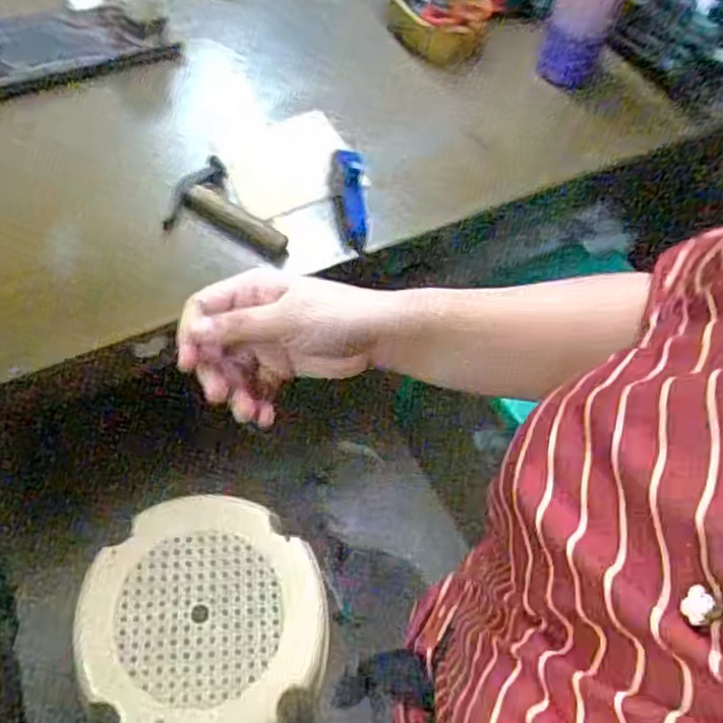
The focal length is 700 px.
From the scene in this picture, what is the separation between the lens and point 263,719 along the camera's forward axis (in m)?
0.85

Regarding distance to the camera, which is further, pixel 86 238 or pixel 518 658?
pixel 86 238

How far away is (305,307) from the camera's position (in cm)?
39.5

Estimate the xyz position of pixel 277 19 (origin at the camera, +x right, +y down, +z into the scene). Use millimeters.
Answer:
(-141, -569, 1142)

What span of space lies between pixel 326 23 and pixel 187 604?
888 millimetres

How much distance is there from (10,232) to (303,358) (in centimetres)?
60.1

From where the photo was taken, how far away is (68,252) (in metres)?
0.85

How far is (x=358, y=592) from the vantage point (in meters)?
1.31

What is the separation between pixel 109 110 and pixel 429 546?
95.6 centimetres

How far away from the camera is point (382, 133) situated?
1.34m

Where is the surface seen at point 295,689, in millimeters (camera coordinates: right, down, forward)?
(-81, 397, 855)

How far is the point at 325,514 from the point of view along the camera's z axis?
136.2 cm

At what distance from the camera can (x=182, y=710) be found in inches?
32.29

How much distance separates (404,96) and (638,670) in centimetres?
114.0

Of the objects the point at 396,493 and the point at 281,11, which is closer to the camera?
the point at 281,11

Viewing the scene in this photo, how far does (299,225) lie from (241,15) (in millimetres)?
501

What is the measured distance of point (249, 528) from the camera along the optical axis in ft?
3.09

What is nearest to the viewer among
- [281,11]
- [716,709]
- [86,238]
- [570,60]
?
[716,709]

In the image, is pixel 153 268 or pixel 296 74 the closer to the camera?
pixel 153 268

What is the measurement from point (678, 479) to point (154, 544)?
78.2 centimetres

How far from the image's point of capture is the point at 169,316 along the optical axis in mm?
832

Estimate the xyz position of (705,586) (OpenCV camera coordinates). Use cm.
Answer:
(11.0, 7.2, 23.6)

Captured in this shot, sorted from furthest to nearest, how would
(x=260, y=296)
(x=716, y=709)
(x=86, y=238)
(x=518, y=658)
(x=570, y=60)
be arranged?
(x=570, y=60)
(x=86, y=238)
(x=260, y=296)
(x=518, y=658)
(x=716, y=709)
